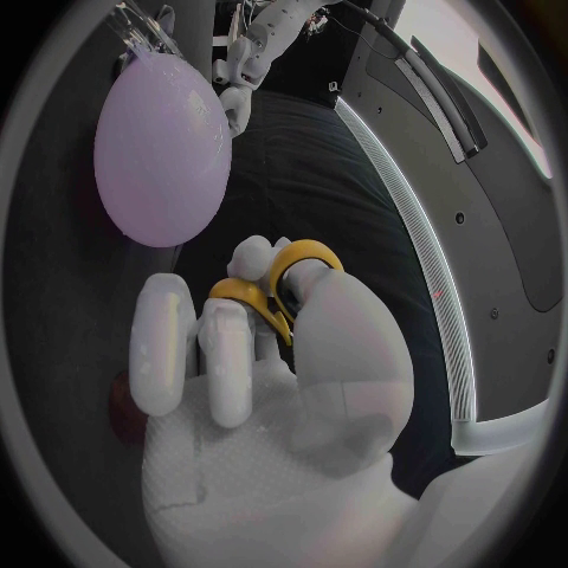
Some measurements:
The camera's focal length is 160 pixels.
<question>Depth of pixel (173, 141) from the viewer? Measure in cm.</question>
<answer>Roughly 8.9 centimeters.</answer>
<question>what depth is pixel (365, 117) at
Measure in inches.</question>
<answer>Roughly 57.5 inches.</answer>
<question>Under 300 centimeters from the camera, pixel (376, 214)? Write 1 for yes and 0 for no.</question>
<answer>1</answer>
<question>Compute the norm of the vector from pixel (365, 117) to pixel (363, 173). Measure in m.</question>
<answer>Roughly 0.873 meters.</answer>
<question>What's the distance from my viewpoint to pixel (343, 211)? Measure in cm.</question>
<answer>Roughly 102.2 centimeters.</answer>
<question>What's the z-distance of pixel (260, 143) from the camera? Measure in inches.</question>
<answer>Roughly 43.0 inches.</answer>
